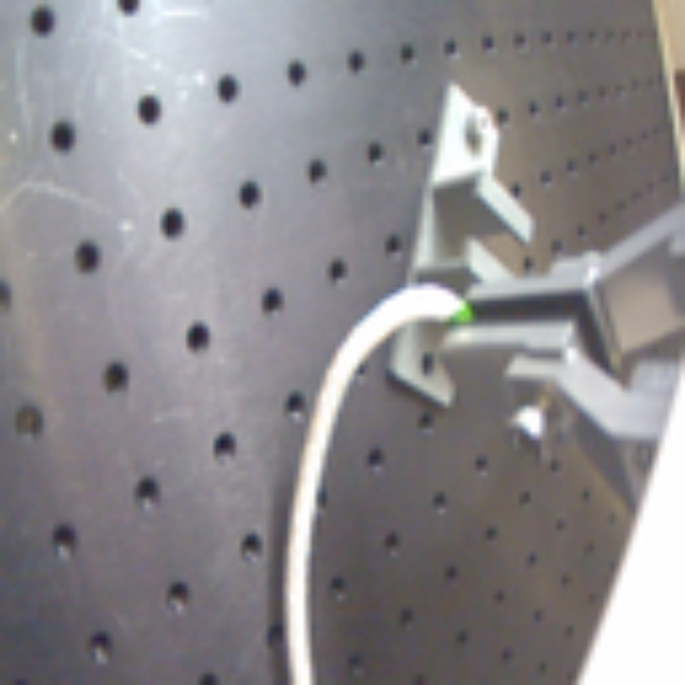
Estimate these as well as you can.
camera-to-spot at [532, 259] distance (m): 0.239
the spot at [109, 585] compared to the spot at [259, 125], nearer: spot at [109, 585]
the spot at [270, 115] distance to camera (m): 0.162
distance camera to the spot at [644, 184] (m): 0.314
